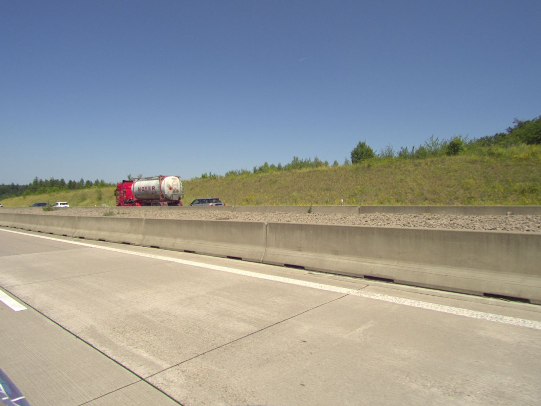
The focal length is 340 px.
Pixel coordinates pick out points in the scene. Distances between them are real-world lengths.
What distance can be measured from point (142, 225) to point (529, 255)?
1130 cm

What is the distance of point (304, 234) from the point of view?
786 centimetres

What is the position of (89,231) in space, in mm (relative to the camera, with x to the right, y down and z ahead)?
(-8293, 1251, 15109)

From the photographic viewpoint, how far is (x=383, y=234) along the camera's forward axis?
6656 millimetres

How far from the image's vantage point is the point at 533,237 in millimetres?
5208

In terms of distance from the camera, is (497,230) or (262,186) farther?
(262,186)

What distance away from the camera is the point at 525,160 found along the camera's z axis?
28.5 meters

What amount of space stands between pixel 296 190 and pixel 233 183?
43.8 ft

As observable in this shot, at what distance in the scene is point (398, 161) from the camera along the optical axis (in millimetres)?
36994

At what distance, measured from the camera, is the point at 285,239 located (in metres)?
8.18

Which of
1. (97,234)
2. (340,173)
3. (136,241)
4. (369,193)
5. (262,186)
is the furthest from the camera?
(262,186)

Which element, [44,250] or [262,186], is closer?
[44,250]

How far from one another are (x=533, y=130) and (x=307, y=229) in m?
93.1

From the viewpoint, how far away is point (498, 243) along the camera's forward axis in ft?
18.1

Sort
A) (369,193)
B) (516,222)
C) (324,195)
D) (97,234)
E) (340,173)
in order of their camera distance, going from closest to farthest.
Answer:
(516,222) → (97,234) → (369,193) → (324,195) → (340,173)

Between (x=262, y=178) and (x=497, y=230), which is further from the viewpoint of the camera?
(x=262, y=178)

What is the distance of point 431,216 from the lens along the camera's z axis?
858 centimetres

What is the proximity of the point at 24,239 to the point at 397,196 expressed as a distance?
91.1 ft

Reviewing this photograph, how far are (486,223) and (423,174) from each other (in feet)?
92.2

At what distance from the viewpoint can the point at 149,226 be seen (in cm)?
1215

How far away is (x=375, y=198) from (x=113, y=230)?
24.9 m

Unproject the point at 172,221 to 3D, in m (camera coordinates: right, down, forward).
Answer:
(-3.30, 0.60, 11.23)

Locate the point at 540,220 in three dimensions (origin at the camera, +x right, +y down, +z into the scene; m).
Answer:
(5.38, 0.33, 6.96)
